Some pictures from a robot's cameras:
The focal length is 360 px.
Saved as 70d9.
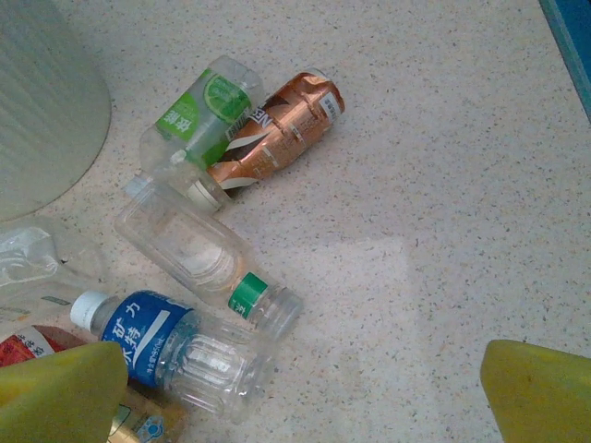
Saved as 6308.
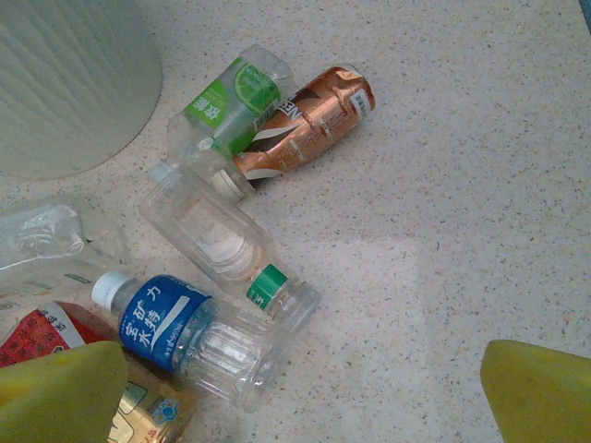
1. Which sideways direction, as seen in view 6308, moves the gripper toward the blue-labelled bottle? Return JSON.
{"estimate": "left"}
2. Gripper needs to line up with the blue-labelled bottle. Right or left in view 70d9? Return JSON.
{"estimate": "left"}
